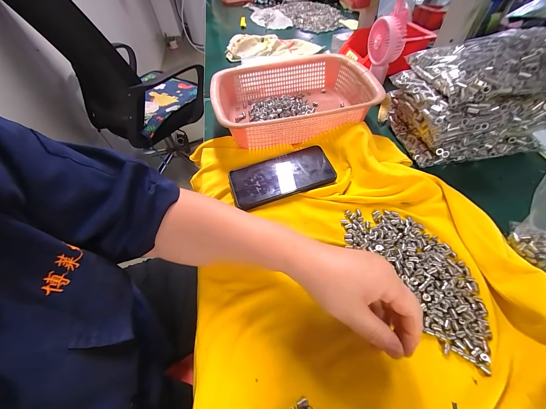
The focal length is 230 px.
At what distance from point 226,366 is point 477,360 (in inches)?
9.71

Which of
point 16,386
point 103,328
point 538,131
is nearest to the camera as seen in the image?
point 16,386

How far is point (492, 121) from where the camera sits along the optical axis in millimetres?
312

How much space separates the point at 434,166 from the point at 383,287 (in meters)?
0.31

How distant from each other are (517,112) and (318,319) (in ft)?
1.24

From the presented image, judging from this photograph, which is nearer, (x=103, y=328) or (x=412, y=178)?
(x=103, y=328)

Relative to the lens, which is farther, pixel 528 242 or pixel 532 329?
pixel 528 242

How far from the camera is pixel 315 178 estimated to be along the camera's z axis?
0.36m

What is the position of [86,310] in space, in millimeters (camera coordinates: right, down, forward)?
(-148, 83, 183)

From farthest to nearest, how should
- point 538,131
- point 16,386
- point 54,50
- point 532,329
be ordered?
1. point 54,50
2. point 538,131
3. point 532,329
4. point 16,386

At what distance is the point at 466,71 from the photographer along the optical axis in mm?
310

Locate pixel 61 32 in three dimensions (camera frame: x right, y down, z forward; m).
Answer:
(-0.751, -0.612, 0.820)

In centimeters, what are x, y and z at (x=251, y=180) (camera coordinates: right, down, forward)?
(-3.5, -3.9, 36.7)

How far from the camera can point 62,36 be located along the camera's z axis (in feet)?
2.75

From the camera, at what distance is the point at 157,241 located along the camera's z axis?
0.27 metres

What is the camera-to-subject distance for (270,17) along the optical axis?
94.1cm

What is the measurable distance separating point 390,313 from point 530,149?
0.41m

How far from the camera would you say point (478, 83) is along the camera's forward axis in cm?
29.8

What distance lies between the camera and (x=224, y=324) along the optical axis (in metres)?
0.25

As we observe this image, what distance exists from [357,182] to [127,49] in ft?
4.79

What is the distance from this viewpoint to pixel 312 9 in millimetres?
981

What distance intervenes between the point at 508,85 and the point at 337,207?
264 millimetres

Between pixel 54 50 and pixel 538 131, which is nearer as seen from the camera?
pixel 538 131
